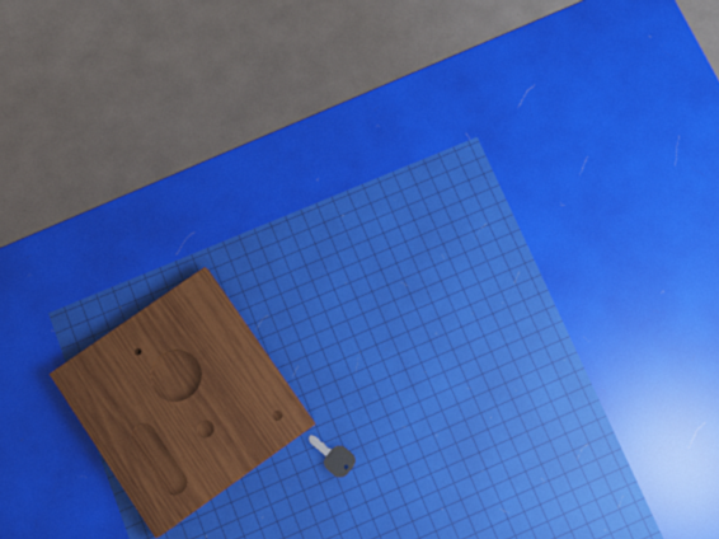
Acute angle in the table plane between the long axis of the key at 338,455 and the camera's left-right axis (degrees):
40
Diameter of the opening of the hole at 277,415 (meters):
0.008
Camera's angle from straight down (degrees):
12
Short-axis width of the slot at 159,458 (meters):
0.020
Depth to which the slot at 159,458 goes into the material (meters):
0.004
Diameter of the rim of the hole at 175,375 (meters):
0.044
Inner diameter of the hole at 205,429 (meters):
0.014
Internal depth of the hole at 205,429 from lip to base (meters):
0.004
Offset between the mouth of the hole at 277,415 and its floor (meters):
0.003
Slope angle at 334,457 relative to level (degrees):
1
